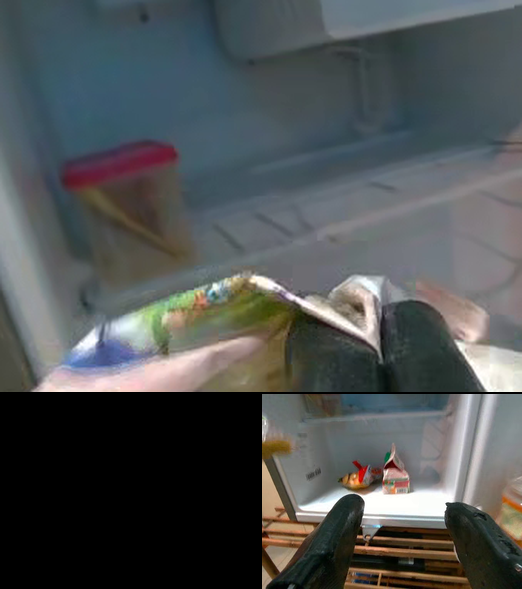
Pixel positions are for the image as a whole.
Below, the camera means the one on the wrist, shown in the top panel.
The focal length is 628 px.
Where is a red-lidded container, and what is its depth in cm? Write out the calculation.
Location: (126, 204)
Edge pixels: (86, 227), (182, 198)
Apparent size = sqrt((182 - 86)^2 + (227 - 198)^2) = 100 px
Physical size: about 5.7 cm
Distance = focal length * physical size / apparent size = 628 * 5.7 / 100 = 35.8 cm
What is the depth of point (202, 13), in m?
0.569
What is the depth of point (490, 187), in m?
0.498
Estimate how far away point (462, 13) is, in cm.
36.8
